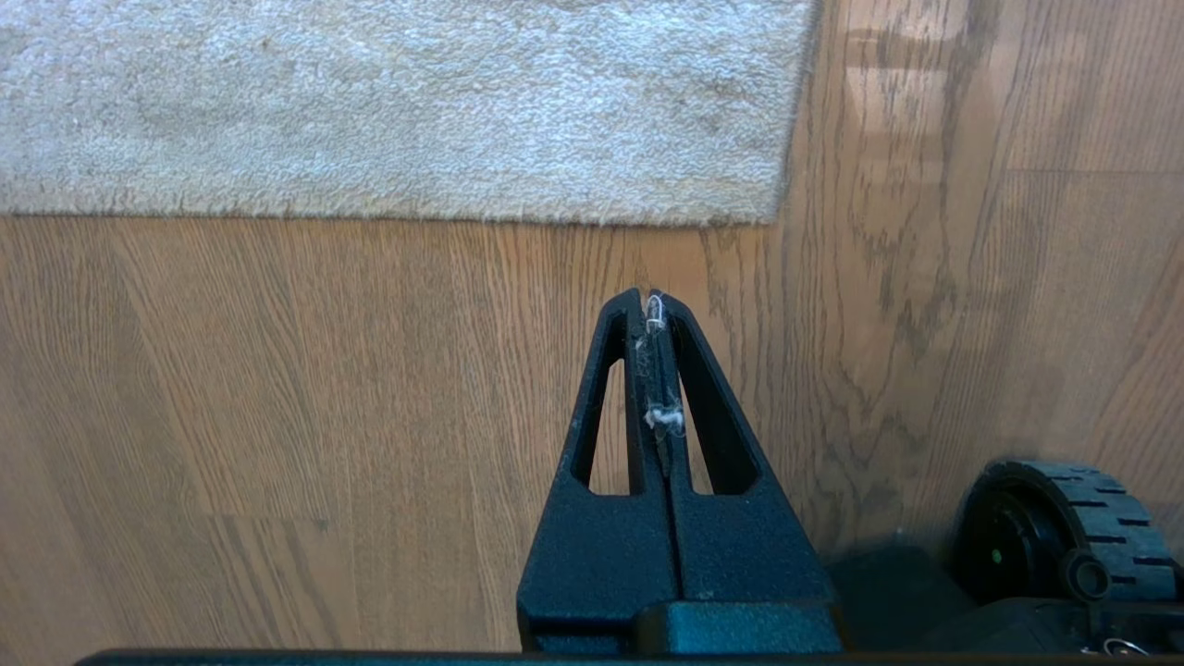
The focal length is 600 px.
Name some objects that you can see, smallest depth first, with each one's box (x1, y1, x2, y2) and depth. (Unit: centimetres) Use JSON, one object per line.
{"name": "beige rug", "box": [0, 0, 819, 224], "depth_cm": 38.0}
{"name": "black wheel", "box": [951, 461, 1177, 604], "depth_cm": 43.0}

